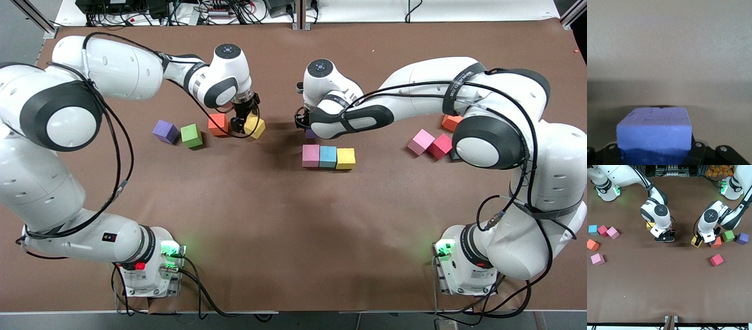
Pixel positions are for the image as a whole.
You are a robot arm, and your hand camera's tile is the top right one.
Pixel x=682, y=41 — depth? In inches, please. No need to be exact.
Roughly 7 inches from the viewpoint.
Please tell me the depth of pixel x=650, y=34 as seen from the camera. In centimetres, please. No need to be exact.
18 centimetres or so.
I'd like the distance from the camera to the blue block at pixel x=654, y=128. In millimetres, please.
105 millimetres from the camera.
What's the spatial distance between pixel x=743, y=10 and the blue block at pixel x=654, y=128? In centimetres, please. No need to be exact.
Roughly 18 centimetres.
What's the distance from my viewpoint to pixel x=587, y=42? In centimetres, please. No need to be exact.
18 centimetres or so.
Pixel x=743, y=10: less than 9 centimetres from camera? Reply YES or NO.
NO
